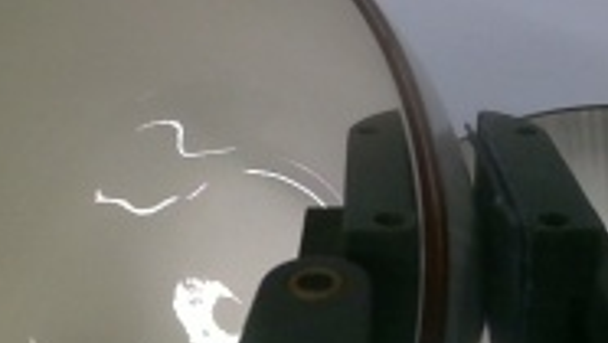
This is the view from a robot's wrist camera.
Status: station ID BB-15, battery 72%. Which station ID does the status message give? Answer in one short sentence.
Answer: The station ID is BB-15.
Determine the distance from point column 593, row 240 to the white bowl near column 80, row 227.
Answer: 11.6 cm.
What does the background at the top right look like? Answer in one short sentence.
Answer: It is a plain, pale grey-lavender surface.
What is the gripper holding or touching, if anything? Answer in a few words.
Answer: The edge of a shiny, pale dish
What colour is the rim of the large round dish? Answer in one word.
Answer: Brown
